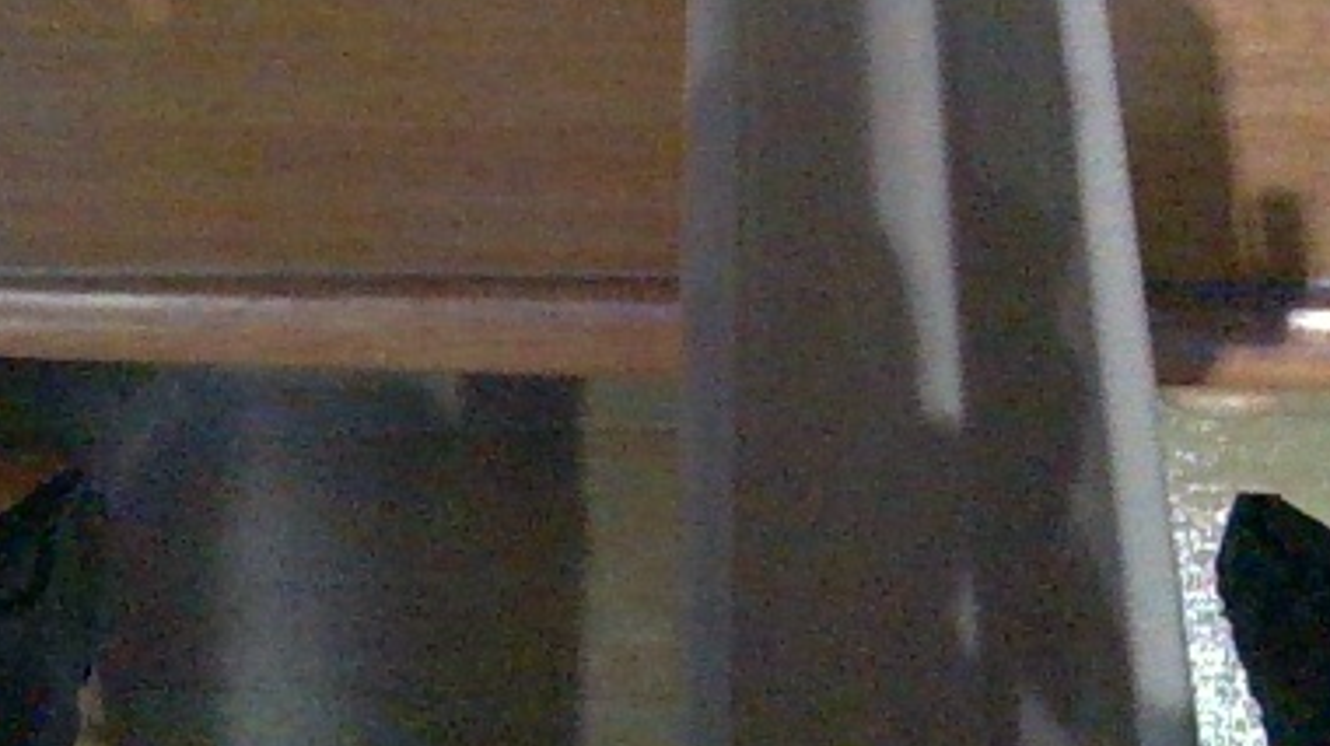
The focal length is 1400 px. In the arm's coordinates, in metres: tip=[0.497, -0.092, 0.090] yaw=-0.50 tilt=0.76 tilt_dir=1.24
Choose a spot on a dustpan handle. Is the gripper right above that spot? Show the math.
Dustpan handle: pixel (925, 541)
Going straight down, the gripper lands at: (659, 534)
Gap right in the image ≈ 0.018 m
Gap up in the image ≈ 0.000 m
Image right, in the arm's axes = (cos(yaw), sin(yaw)) = (cos(-0.50), sin(-0.50)) = (0.878, -0.479)
Image up, in the arm's axes = (-sin(yaw), cos(yaw)) = (0.479, 0.878)
Move = gap right × image right + gap up × image up = 0.018 × (0.878, -0.479) + 0.000 × (0.479, 0.878) = (0.016, -0.009) m
Target = tip + move = (0.497, -0.092) + (0.016, -0.009) = (0.513, -0.101) m
Distance to move = √(0.016² + (-0.009)²) = 0.018 m
Lined up (within 0.02 m)? 0.018 < 0.02, so yes
